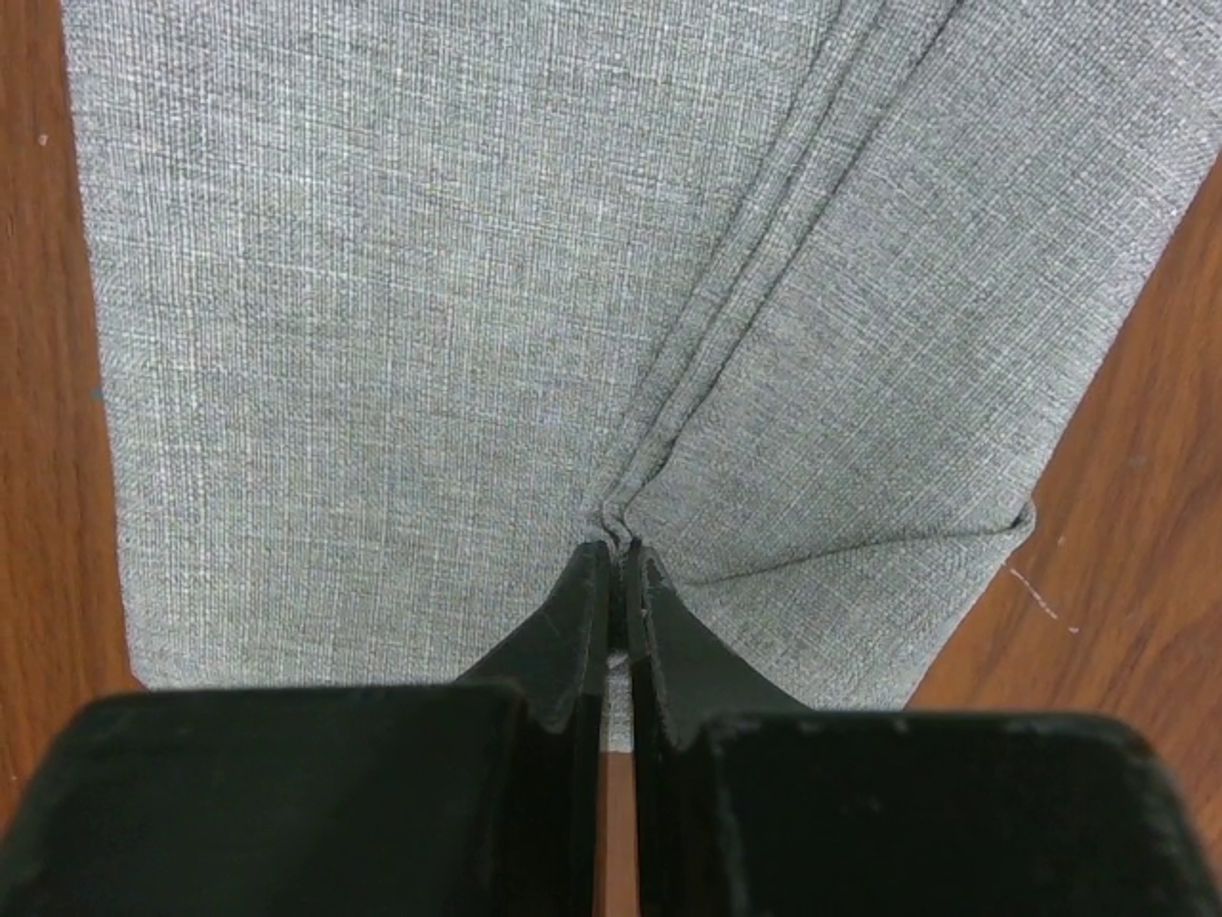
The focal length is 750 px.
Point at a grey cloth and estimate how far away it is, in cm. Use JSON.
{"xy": [753, 287], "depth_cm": 13.8}
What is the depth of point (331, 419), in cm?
14.7
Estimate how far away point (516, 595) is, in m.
0.161
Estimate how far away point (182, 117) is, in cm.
12.9
